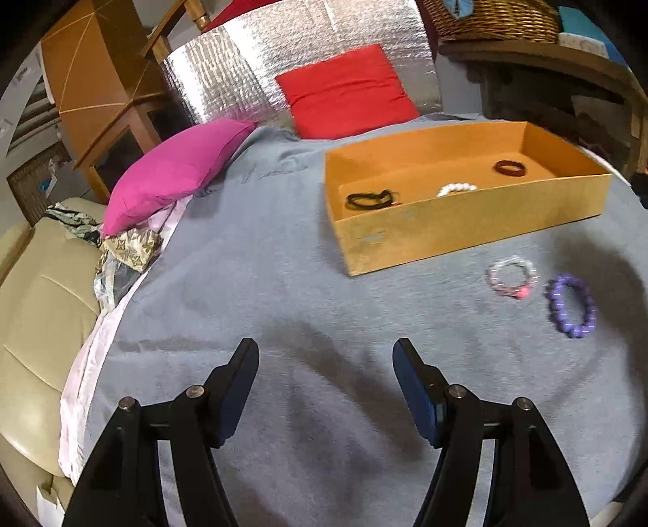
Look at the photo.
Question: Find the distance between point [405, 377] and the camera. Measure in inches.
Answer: 3.8 inches.

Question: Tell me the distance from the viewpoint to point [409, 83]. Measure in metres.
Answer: 0.706 metres.

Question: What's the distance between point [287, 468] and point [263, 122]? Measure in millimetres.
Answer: 1045 millimetres.

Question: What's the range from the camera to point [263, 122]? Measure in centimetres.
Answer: 82.8 centimetres.

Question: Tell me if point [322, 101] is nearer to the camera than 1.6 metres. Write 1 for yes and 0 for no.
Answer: 1

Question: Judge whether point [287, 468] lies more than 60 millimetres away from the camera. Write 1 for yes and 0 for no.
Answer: 1

